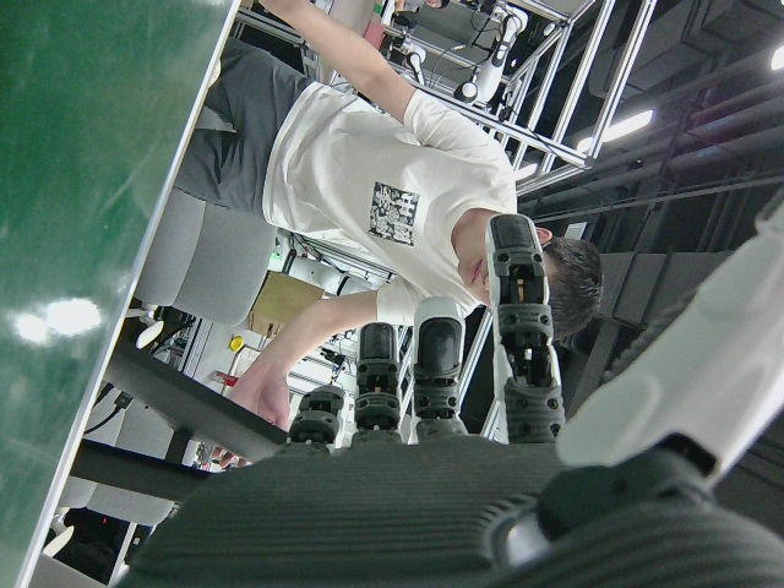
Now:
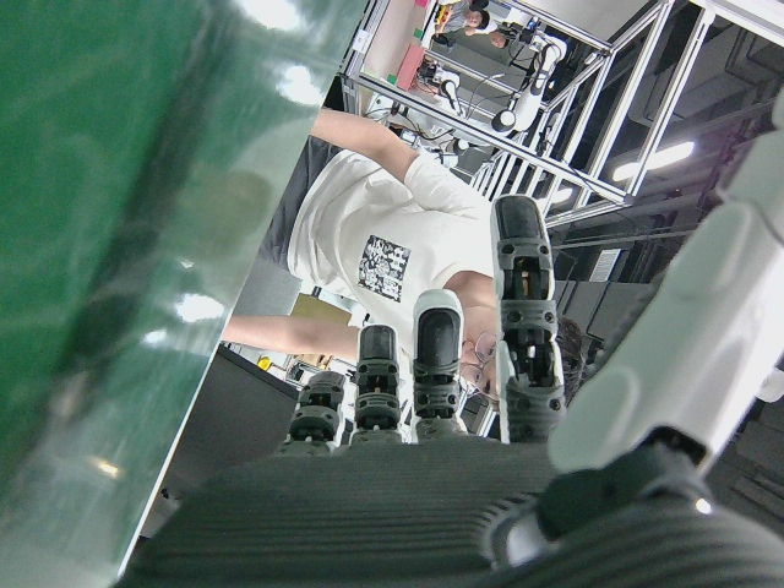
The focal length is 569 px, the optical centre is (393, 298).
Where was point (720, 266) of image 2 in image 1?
moved
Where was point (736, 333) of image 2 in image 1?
moved
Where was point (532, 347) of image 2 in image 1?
moved
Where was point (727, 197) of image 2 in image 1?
moved
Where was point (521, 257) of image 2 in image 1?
moved
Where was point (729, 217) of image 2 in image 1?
moved
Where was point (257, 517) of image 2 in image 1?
on the gripper
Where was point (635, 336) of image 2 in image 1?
on the gripper
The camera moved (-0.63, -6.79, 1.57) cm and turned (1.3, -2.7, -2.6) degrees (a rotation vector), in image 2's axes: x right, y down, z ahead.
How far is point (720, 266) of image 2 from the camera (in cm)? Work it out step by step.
Same point in image 1: it moved, so can't triangulate
Depth ≈ 8.2 cm
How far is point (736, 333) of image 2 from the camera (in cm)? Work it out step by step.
Same point in image 1: it moved, so can't triangulate
Depth ≈ 8.1 cm
